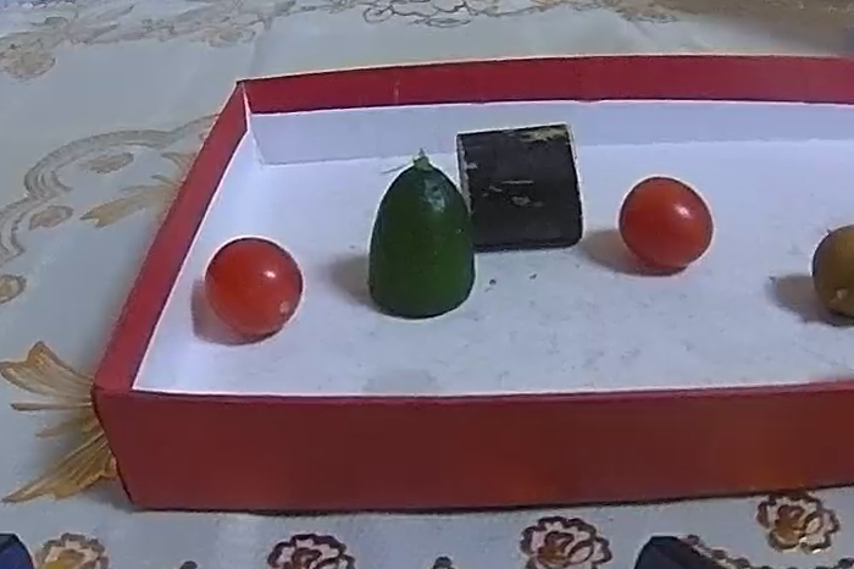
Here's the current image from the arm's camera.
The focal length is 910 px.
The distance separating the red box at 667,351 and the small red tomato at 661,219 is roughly 1.7 in.
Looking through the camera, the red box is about 8.9 in away.
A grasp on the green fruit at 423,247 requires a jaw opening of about 1.1 in.
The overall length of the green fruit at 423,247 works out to 1.7 in.
